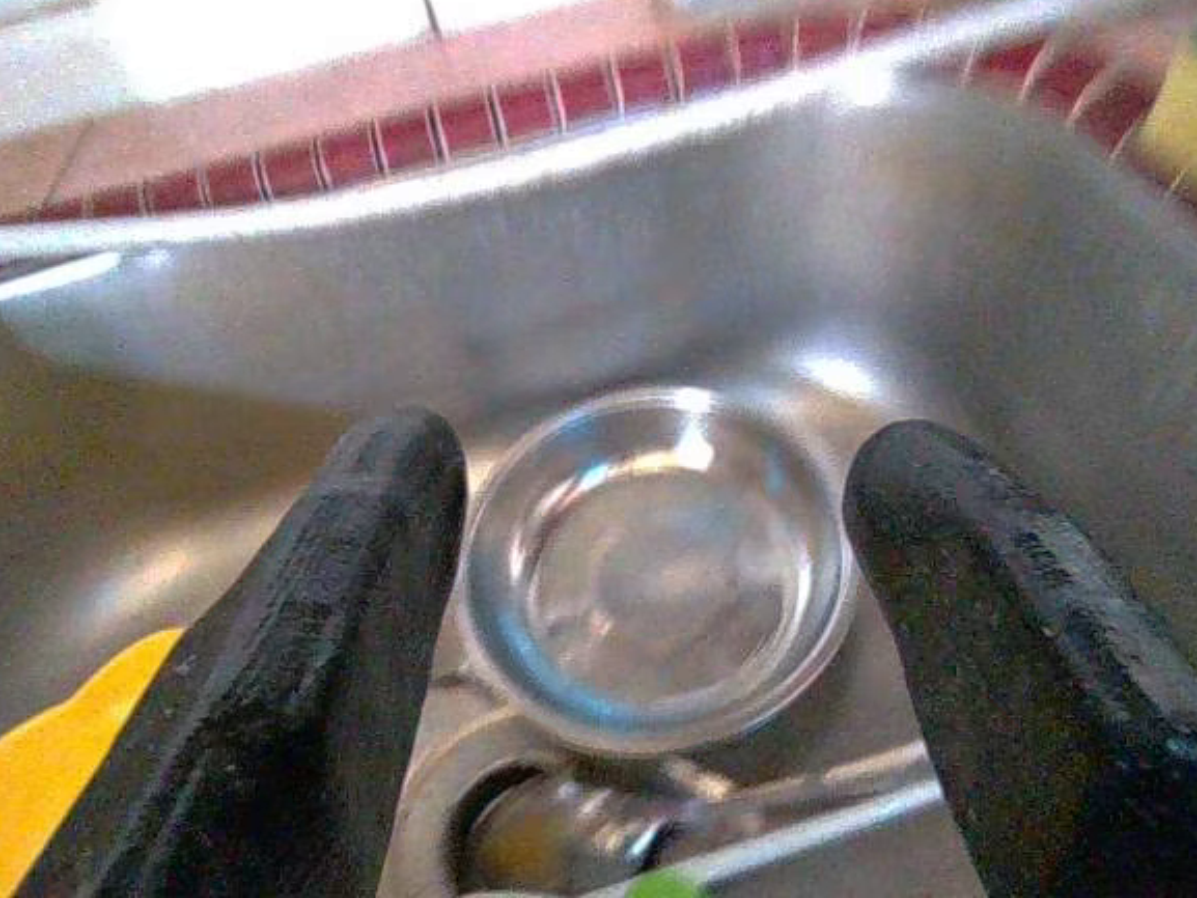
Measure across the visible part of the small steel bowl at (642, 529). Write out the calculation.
True size ≈ 13.3 cm
Opposite edges: (613, 392), (690, 746)
Apparent size = √((690 − 613)² + (746 − 392)²) = 362 px
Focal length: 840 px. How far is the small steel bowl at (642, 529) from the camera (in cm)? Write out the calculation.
Distance = focal length × true size / apparent size = 840 × 13.3 / 362 = 30.9 cm
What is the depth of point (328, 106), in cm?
28.8
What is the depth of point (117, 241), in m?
0.256
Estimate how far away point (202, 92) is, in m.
0.312
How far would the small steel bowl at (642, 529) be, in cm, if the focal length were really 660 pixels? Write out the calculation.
Distance = focal length × true size / apparent size = 660 × 13.3 / 362 = 24.2 cm
